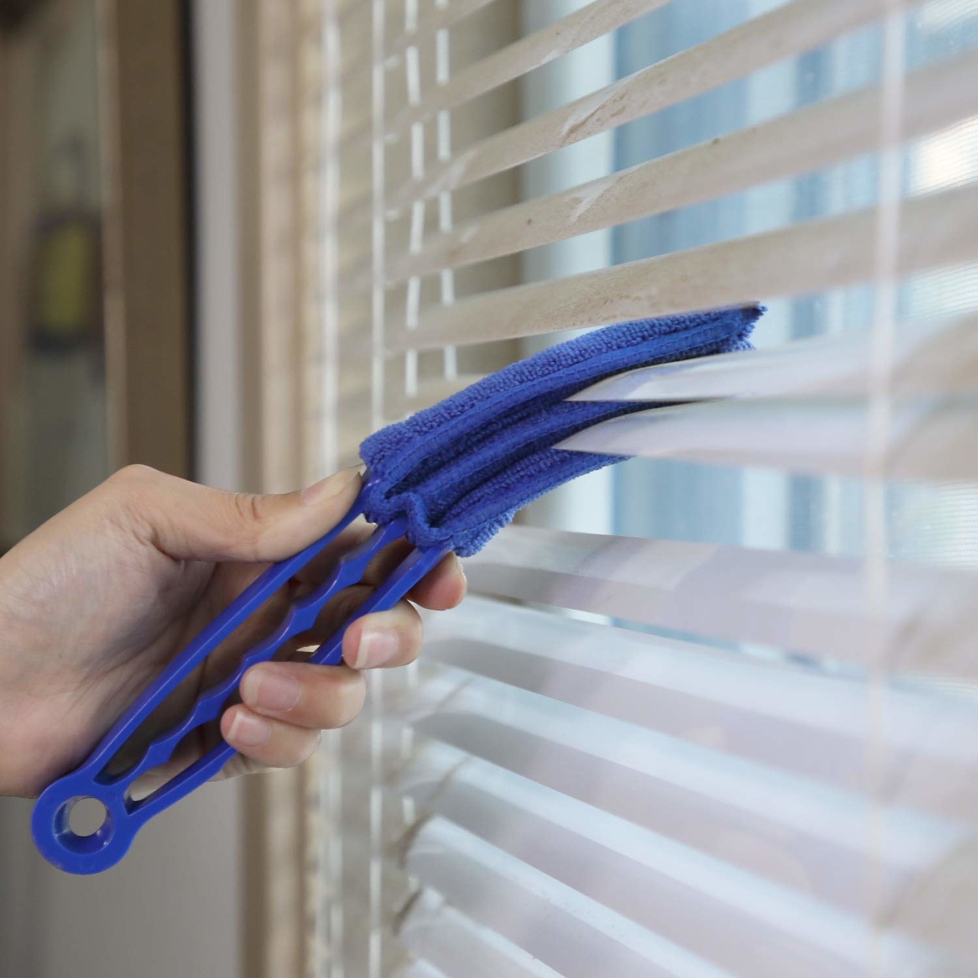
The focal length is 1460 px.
larger physical object the microfiber cloth cover at (521,428) or the blue plastic handle at (207,703):
the blue plastic handle
